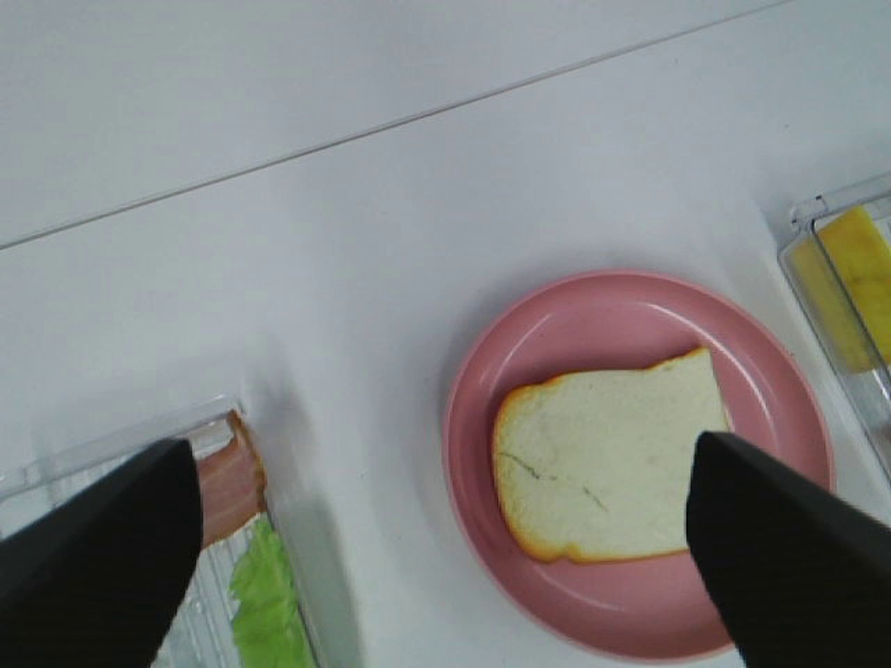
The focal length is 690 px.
- the bacon strip seen at (230, 473) lateral offset from jaws: left by 11.4 cm
- TCP approach distance the bacon strip seen at (230, 473): 22.3 cm
- Cam view up-or-down from the gripper's centerline for the pink plate seen at (645, 608): down
- L/R of the pink plate seen at (645, 608) w.r.t. gripper: right
- the pink plate seen at (645, 608) depth along approach from the gripper tips: 18.5 cm
